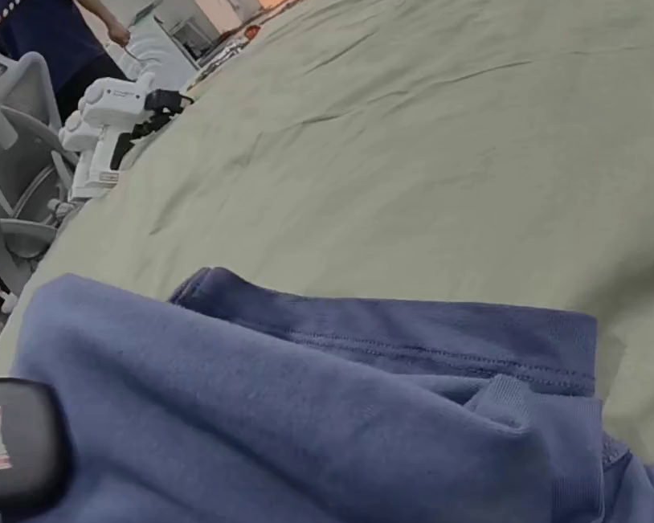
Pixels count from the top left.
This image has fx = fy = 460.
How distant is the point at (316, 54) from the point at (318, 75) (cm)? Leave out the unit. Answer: 9.2
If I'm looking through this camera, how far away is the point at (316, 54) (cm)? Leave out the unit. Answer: 48.7
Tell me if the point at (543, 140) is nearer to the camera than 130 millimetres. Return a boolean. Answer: false
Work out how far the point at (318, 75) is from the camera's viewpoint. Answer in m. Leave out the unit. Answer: 0.415
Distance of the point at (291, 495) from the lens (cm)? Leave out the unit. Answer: 12.1
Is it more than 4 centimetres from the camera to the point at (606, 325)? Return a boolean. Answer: true
